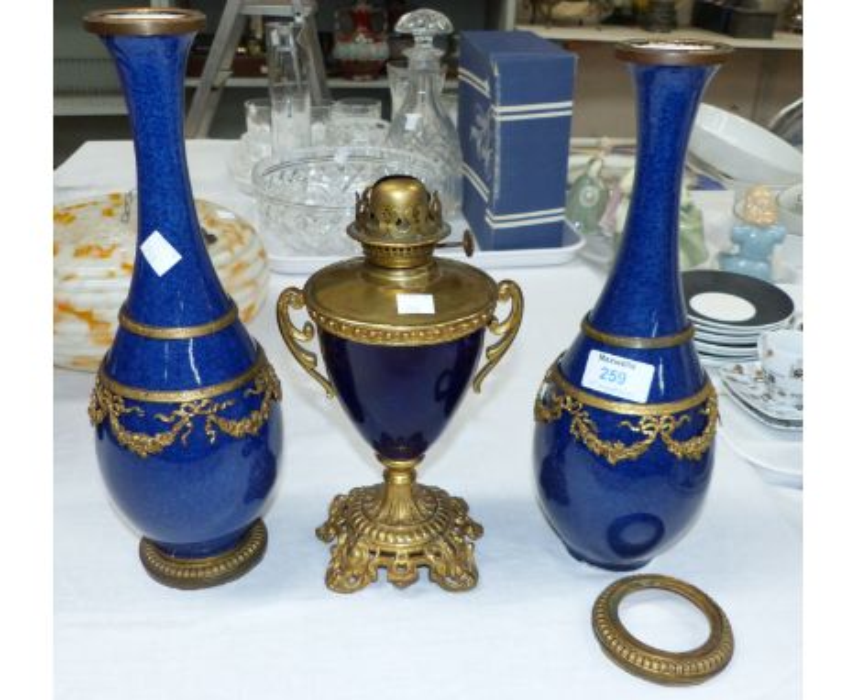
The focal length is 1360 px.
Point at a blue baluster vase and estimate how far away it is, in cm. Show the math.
Position in the image: (178, 345)
Endpoints: (145, 10), (200, 587)
Apparent size = sqrt((200 - 145)^2 + (587 - 10)^2) = 580 px
True size ≈ 37.1 cm
Distance from the camera = focal length * true size / apparent size = 1360 * 37.1 / 580 = 87.0 cm
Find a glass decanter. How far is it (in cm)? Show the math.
Position in the image: (426, 105)
Endpoints: (415, 10), (448, 213)
Apparent size = sqrt((448 - 415)^2 + (213 - 10)^2) = 206 px
True size ≈ 22.3 cm
Distance from the camera = focal length * true size / apparent size = 1360 * 22.3 / 206 = 147.2 cm
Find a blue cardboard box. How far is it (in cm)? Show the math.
Position in the image: (514, 136)
Endpoints: (512, 32), (517, 246)
Apparent size = sqrt((517 - 512)^2 + (246 - 32)^2) = 214 px
True size ≈ 20.9 cm
Distance from the camera = focal length * true size / apparent size = 1360 * 20.9 / 214 = 132.8 cm
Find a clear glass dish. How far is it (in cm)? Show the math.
Position in the image: (325, 195)
Endpoints: (259, 220), (422, 156)
Apparent size = sqrt((422 - 259)^2 + (220 - 156)^2) = 175 px
True size ≈ 17.9 cm
Distance from the camera = focal length * true size / apparent size = 1360 * 17.9 / 175 = 139.1 cm
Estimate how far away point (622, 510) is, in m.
0.886
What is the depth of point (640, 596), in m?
0.920
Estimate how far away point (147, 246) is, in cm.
85.8
